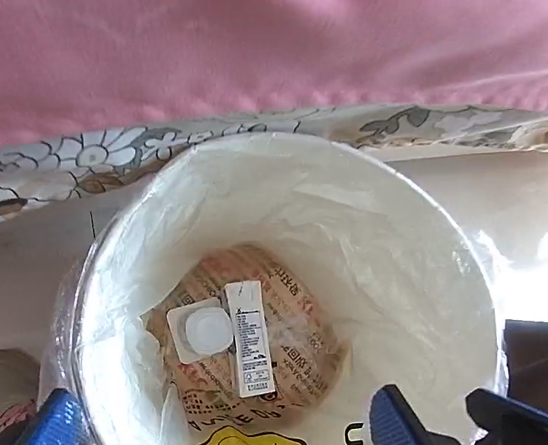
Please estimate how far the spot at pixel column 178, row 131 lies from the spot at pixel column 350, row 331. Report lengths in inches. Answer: About 11.3 in.
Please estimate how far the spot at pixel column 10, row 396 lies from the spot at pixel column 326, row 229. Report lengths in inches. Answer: About 14.2 in.
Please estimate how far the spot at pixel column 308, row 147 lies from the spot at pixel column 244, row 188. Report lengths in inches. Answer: About 2.6 in.
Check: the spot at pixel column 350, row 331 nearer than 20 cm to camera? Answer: No.
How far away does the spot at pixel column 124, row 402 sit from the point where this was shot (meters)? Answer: About 0.233 m.
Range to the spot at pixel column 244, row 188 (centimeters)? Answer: About 30.6 cm.
